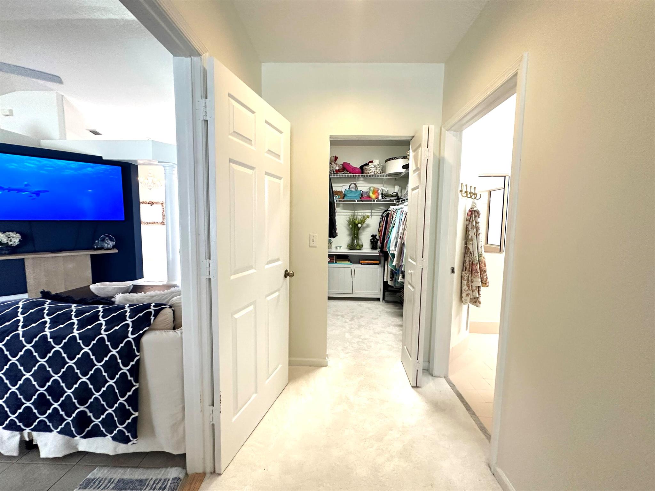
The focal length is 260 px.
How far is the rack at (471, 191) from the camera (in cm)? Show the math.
Edges: (459, 190), (480, 196)
Actual span ≈ 21.0 cm
Span in pixels = sqrt((480 - 459)^2 + (196 - 190)^2) = 22 px
Depth = focal length * actual span / span in pixels = 260 * 21.0 / 22 = 248.2 cm
